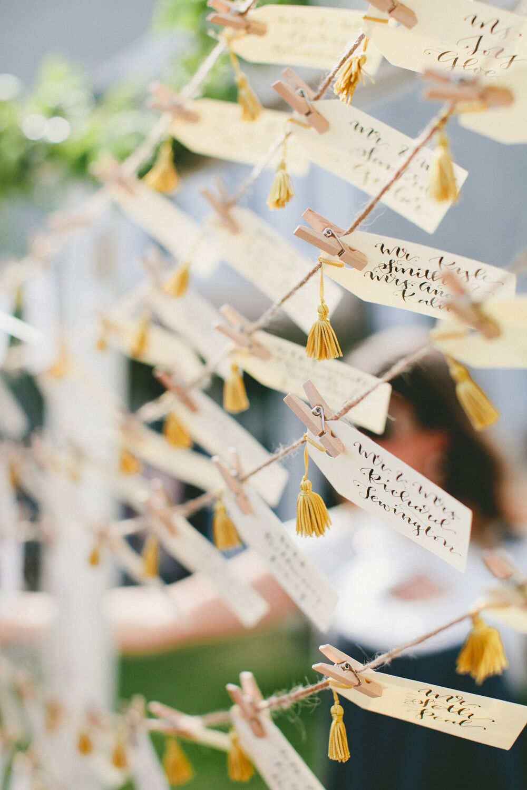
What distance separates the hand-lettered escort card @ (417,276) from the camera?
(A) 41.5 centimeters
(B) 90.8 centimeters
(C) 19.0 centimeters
A
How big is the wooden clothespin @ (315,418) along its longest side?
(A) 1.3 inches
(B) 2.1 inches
A
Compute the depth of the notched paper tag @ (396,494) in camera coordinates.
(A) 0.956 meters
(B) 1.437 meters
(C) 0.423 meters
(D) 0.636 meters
C
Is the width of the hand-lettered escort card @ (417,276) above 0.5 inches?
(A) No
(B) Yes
B
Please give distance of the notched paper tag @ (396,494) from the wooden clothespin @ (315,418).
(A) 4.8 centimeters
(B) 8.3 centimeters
A
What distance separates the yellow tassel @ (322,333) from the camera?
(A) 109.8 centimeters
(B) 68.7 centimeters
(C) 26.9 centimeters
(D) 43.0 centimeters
D
